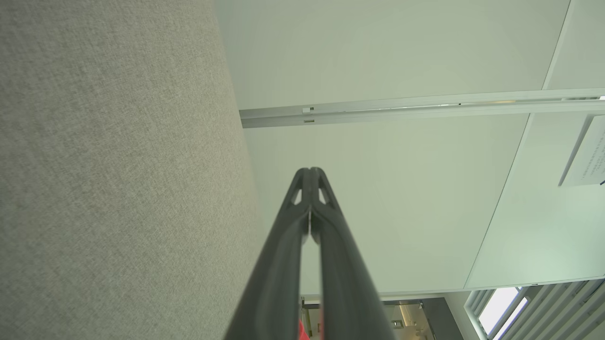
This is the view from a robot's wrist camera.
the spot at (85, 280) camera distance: 134 mm
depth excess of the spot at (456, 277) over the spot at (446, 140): 342 mm
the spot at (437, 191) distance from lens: 862 mm
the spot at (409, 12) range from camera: 599 mm
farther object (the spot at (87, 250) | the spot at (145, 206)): the spot at (145, 206)
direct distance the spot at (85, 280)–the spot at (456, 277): 1407 mm
